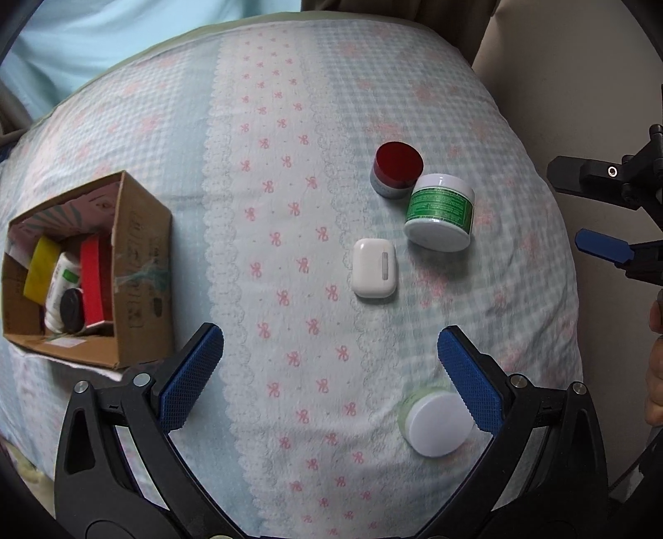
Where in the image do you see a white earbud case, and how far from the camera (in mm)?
(373, 269), 240 mm

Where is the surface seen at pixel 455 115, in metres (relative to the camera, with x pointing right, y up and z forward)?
(0.193, 0.214, 0.321)

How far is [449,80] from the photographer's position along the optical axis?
35.0cm

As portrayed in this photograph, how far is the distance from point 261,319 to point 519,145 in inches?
19.88

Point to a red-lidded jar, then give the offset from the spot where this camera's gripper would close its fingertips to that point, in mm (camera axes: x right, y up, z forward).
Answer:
[396,168], offset (67, 122, 116)

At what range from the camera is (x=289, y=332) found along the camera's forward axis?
23.7cm

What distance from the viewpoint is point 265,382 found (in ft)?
0.73

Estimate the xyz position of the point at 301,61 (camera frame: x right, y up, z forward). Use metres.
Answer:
(-0.049, 0.316, 0.330)

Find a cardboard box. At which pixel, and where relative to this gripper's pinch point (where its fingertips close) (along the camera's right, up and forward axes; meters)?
[142,265], offset (-0.172, 0.024, 0.055)

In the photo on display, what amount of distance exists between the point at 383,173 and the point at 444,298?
147 millimetres

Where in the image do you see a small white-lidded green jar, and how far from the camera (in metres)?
[436,423], 0.181 metres

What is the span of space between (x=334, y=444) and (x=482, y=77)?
2.904 feet

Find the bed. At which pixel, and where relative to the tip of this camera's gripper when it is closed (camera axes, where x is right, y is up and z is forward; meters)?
(289,124), offset (-0.053, 0.200, 0.162)

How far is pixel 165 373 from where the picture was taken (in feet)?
0.23

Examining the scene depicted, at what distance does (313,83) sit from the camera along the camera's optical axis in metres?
0.32

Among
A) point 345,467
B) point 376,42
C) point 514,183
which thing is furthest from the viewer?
point 376,42

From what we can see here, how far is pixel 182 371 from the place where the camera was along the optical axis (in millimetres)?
74

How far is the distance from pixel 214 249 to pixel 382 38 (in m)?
0.49

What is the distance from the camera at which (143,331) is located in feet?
0.56

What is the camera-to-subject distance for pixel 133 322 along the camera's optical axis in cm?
15.7

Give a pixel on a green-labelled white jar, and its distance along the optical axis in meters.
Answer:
(439,212), 0.210 meters

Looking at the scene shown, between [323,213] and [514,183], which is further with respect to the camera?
[514,183]

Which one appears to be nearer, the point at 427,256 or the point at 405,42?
the point at 427,256
